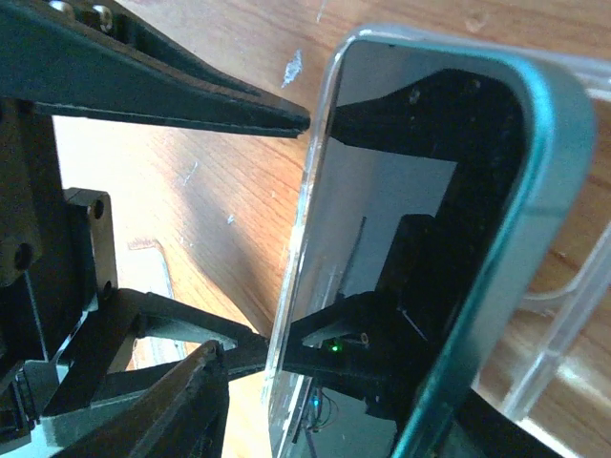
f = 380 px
Relative to the gripper, the phone is on the right.
In the tool frame, the up-or-down offset from the tool line to the phone is 4.0cm up.
